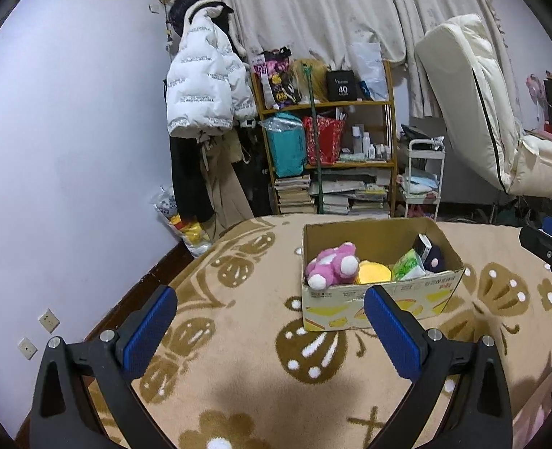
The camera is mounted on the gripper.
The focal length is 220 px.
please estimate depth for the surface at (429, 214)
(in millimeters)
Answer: 1226 mm
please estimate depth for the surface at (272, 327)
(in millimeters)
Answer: 335 mm
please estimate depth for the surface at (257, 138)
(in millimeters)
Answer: 1245 mm
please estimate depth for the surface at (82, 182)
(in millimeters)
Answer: 710 mm
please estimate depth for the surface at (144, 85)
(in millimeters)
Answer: 919 mm
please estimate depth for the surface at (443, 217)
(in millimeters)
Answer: 1205 mm
